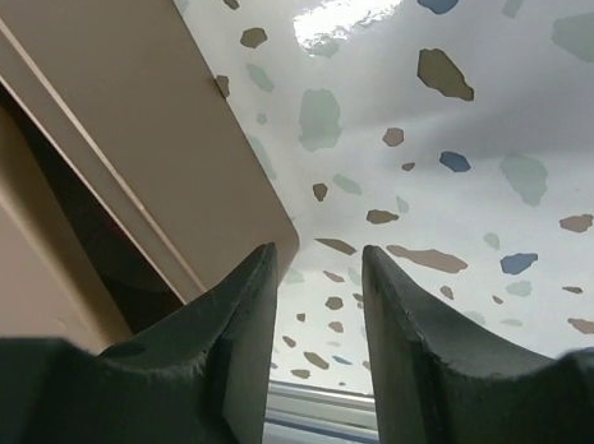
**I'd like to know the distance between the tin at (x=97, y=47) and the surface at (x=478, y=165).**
4.6 in

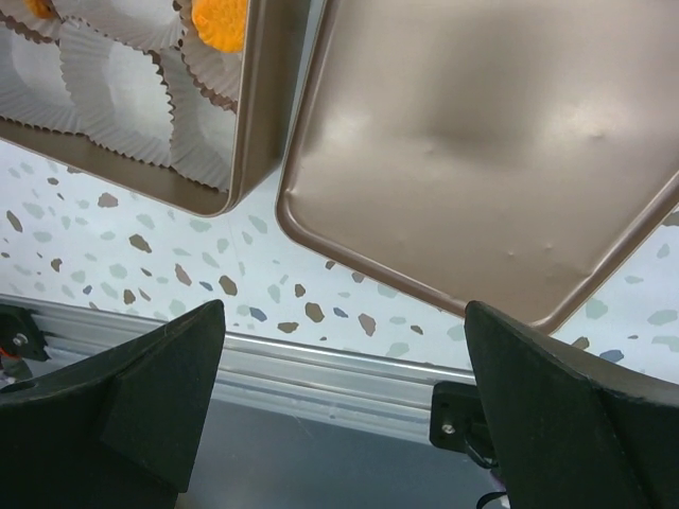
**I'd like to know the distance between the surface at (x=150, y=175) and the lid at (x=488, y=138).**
7.3 in

